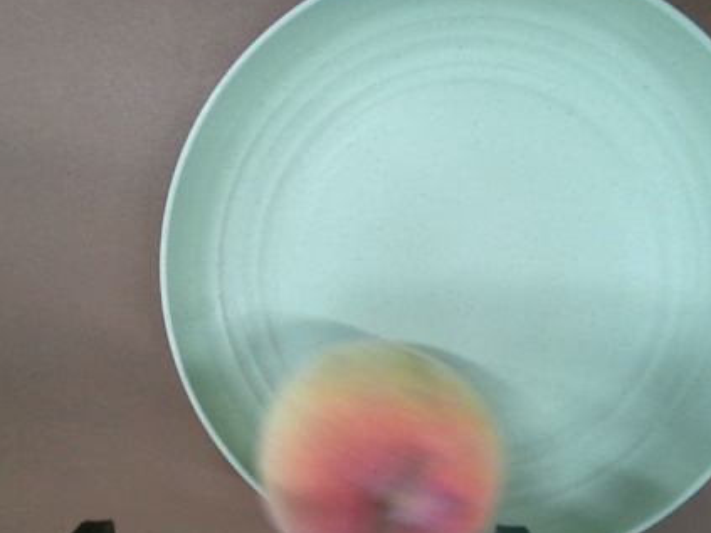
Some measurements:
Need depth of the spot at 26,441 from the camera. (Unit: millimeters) 285 mm
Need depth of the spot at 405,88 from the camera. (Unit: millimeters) 251 mm
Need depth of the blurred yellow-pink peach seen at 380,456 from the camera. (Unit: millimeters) 214 mm
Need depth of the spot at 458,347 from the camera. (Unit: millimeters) 260 mm
